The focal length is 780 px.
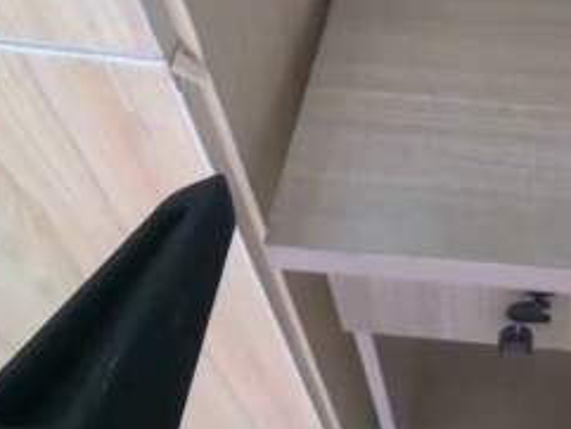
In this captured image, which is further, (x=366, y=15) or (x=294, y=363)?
(x=294, y=363)

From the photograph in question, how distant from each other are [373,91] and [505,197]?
0.13 m

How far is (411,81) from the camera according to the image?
1.828 ft

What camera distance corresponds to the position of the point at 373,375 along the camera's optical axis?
2.402 feet

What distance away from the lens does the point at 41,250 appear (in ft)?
2.25

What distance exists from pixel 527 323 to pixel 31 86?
1.106 feet

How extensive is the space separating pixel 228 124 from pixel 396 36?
0.16m

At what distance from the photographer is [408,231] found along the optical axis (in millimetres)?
484

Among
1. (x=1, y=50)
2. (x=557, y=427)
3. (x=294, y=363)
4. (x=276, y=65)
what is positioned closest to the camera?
(x=1, y=50)

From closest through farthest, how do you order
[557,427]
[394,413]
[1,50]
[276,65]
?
[1,50] → [276,65] → [394,413] → [557,427]

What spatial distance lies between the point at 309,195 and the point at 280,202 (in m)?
0.02

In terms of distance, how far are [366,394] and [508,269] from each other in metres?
0.63

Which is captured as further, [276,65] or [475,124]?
[276,65]

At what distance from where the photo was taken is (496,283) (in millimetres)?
471

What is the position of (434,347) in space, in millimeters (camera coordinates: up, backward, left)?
(-185, -1071, -209)

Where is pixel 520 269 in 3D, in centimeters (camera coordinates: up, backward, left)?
(-3.3, -45.8, -14.2)

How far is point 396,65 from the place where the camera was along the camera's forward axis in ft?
1.87

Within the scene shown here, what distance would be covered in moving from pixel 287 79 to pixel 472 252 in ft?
0.67

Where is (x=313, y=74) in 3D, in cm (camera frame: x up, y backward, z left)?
(10.0, -57.6, -2.4)

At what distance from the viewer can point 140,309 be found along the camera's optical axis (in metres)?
0.10

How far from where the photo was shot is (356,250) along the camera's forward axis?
0.48m

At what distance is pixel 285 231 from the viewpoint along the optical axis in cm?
50.1

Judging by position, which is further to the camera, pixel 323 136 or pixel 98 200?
pixel 98 200
